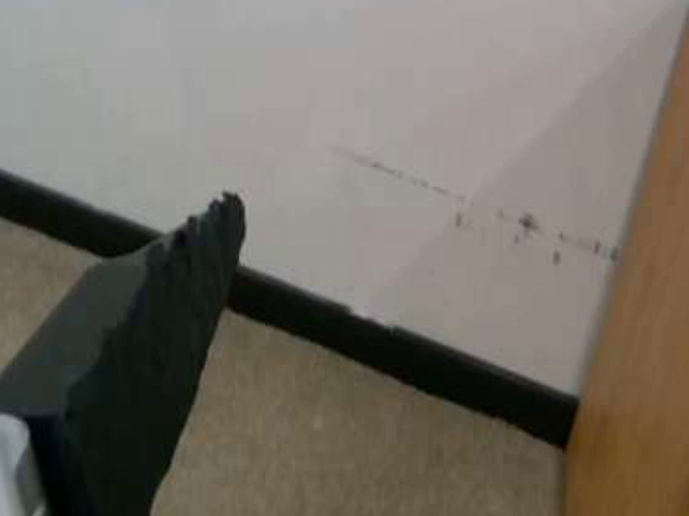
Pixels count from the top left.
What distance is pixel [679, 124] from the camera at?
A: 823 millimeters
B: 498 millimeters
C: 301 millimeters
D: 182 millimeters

B

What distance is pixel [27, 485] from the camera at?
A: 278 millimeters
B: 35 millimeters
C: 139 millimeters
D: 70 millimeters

D

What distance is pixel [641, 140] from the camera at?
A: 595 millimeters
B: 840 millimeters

A

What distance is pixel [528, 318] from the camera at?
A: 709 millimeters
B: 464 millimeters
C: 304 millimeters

A

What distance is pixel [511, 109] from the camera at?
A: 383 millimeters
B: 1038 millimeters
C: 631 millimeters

C

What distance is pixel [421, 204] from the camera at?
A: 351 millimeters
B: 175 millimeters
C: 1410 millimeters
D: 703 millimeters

D

